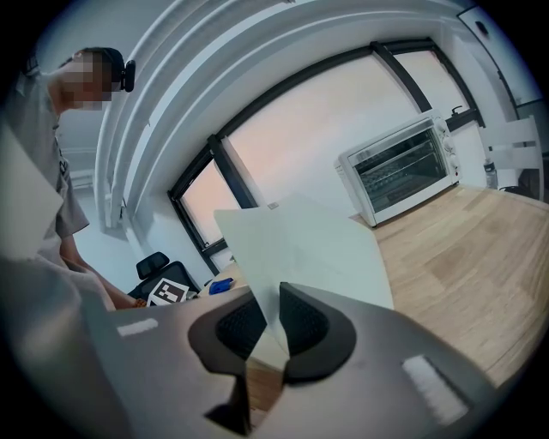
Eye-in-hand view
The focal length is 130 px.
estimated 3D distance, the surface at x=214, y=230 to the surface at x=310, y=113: 142.2 centimeters.
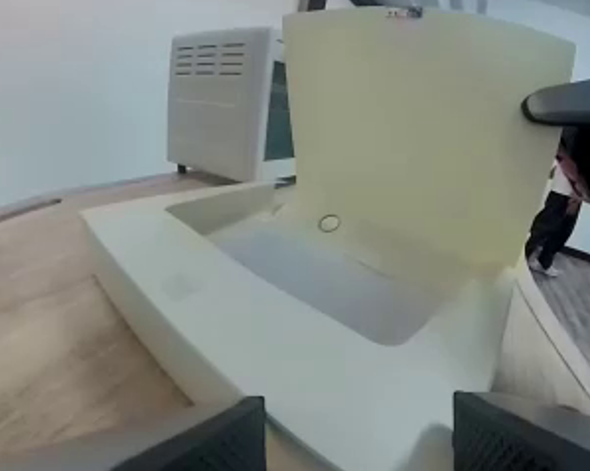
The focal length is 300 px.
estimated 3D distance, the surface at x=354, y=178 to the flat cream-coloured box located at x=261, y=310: 21.9 centimeters.
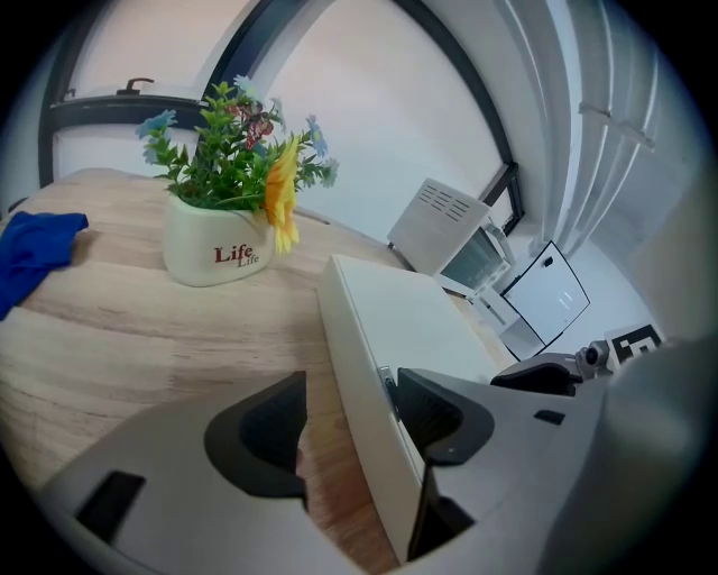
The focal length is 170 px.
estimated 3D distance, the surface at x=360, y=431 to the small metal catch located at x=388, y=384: 4.9 centimeters.
